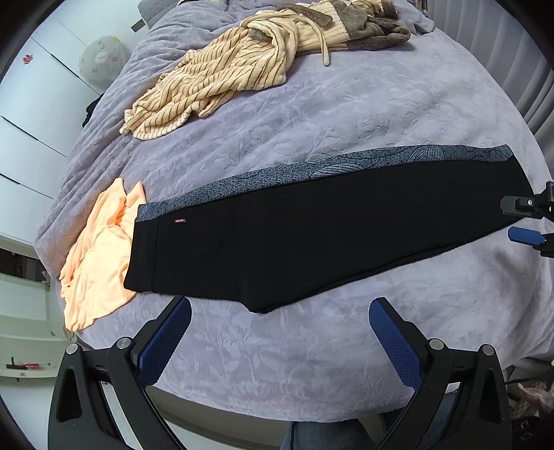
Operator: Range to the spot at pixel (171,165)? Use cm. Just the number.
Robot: 42.0
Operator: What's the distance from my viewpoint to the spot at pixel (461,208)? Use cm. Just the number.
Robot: 23.2
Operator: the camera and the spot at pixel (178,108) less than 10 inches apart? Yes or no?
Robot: No.
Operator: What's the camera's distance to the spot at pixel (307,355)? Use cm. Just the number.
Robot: 25.3
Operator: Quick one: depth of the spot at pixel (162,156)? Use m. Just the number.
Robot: 0.439
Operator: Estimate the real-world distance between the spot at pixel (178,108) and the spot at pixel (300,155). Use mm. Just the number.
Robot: 369
